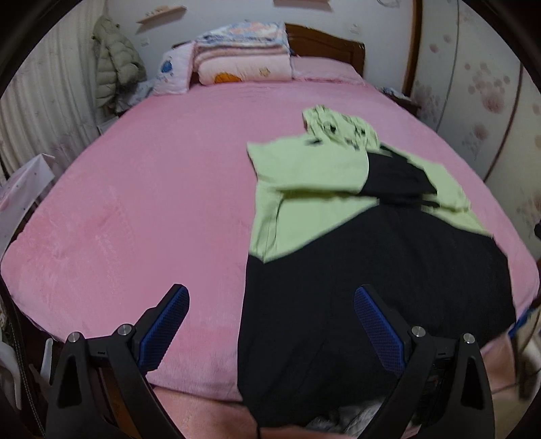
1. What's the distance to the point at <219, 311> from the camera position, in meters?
0.237 m
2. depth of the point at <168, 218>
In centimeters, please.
34.3 cm
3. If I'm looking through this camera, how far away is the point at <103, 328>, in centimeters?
20.6 cm
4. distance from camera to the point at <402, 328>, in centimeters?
6.6 cm
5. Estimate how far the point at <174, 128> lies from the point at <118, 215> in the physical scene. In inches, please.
17.4 in
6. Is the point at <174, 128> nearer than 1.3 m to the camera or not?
Yes
